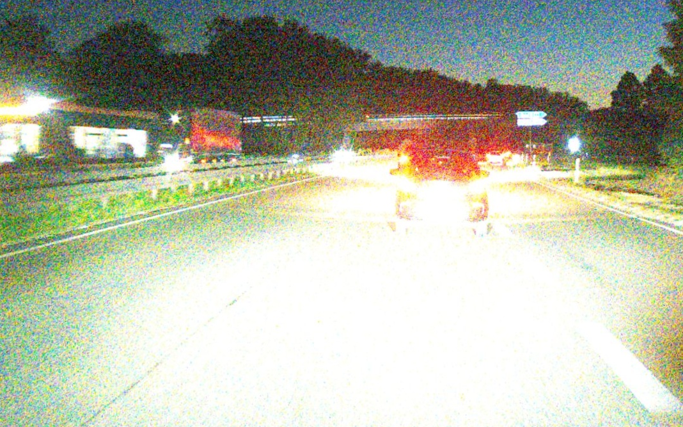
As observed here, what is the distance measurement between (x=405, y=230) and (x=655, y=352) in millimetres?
9191

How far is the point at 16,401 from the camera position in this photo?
21.2 ft

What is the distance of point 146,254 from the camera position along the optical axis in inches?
579

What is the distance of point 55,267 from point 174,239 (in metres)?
3.92

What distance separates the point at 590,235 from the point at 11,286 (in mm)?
10497

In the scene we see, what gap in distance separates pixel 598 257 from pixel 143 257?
636cm

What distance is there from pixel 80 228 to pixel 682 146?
1900 cm

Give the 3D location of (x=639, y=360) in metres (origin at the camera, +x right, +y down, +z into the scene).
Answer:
(2.20, 1.04, 7.55)

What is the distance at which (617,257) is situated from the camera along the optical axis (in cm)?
1456

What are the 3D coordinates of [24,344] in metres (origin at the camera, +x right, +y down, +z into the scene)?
(-2.39, 0.94, 8.13)

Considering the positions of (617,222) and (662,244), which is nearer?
(662,244)

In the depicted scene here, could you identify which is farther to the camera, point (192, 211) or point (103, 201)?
point (192, 211)

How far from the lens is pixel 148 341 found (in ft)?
27.2

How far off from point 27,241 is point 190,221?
15.8ft

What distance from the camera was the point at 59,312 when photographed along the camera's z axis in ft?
32.4

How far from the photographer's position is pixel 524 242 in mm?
17008

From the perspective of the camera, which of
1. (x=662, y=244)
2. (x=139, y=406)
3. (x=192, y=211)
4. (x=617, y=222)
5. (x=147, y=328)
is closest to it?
(x=139, y=406)

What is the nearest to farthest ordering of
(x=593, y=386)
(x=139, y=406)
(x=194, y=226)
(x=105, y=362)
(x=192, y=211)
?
(x=139, y=406), (x=593, y=386), (x=105, y=362), (x=194, y=226), (x=192, y=211)

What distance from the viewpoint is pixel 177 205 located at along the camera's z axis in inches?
1011

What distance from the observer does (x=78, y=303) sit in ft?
33.9

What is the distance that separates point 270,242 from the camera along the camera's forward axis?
1645 cm

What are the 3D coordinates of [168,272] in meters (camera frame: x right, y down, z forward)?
(-2.06, 0.66, 12.66)

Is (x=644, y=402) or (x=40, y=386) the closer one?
(x=644, y=402)
